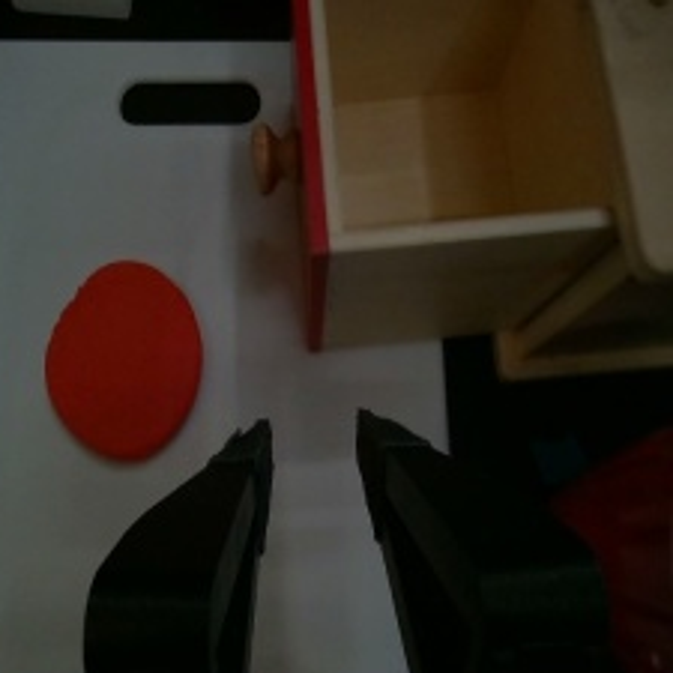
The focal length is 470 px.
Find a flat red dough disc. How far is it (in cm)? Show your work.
Pixel: (130, 363)
Opposite edges: (55, 326), (194, 396)
Span in pixels = √((194 - 55)² + (396 - 326)²) = 156 px
Real span ≈ 6.7 cm
Distance from the camera = focal length · real span / span in pixels = 470 · 6.7 / 156 = 20.2 cm
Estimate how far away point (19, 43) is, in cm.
25.0
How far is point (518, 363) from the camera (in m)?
0.22
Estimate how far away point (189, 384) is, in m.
0.21
